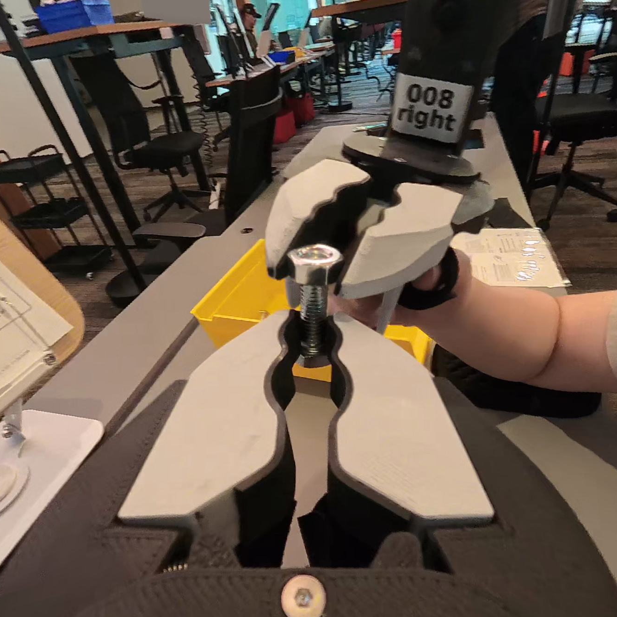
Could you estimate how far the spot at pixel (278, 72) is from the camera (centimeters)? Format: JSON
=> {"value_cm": 135.4}
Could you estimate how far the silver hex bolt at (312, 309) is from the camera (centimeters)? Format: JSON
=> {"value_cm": 12.3}
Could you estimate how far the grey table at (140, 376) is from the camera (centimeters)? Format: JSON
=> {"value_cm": 55.2}
